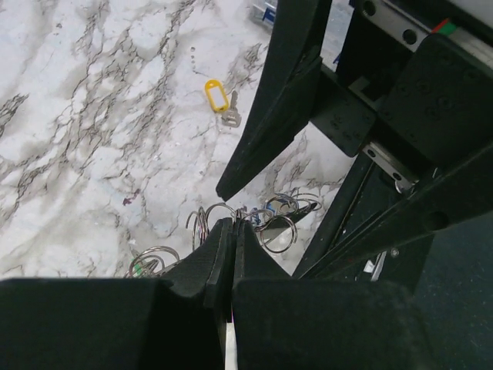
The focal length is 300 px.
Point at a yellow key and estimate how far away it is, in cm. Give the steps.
Location: (219, 96)
Edges: (209, 79), (223, 112)
Span in pixels = sqrt((223 - 209)**2 + (112 - 79)**2) = 36 px
Physical span ~ 5.0 cm
Distance = focal length * physical span / span in pixels = 300 * 5.0 / 36 = 41.7 cm
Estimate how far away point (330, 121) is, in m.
0.179
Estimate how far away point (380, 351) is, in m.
0.029
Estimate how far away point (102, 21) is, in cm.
39.2
